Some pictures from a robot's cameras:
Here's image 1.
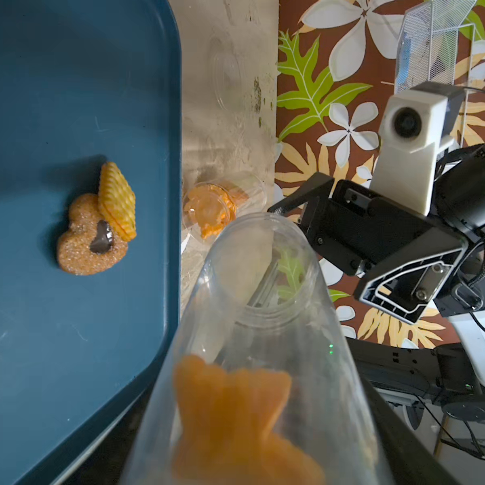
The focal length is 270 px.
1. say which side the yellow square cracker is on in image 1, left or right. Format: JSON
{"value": "left"}
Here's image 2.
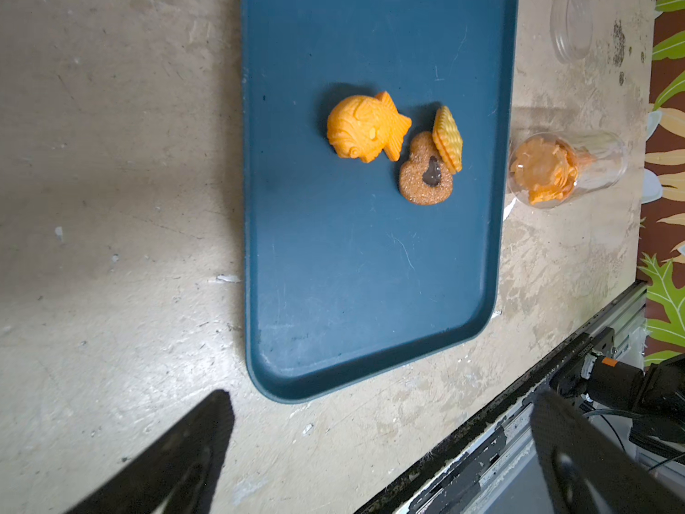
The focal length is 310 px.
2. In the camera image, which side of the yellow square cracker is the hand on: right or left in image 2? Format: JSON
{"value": "left"}
